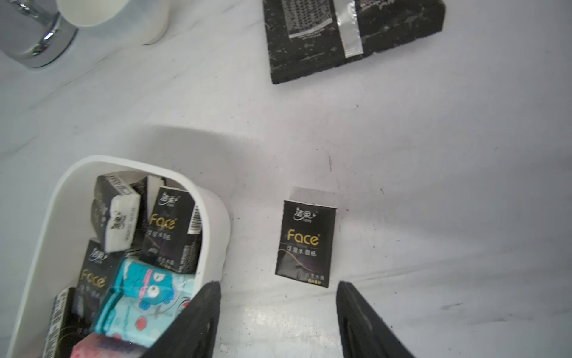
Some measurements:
The straight-line distance between the gripper tips and the black foil pouch at 308,221 is 81 mm.
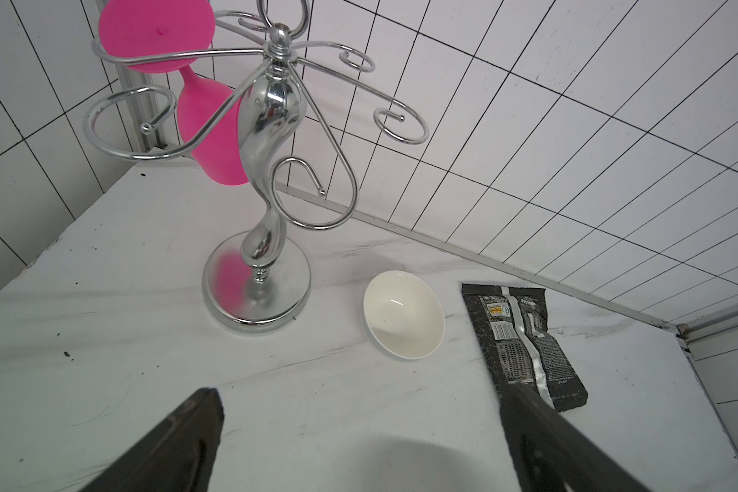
The straight-line distance between the gripper tips and the small white bowl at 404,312 is 363 mm.
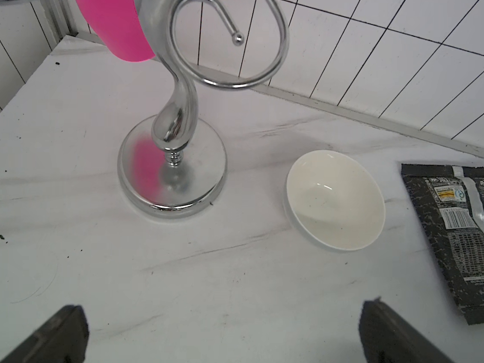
The straight-line distance between the gripper tips and the chrome hook stand at 173,154 is 276 mm.
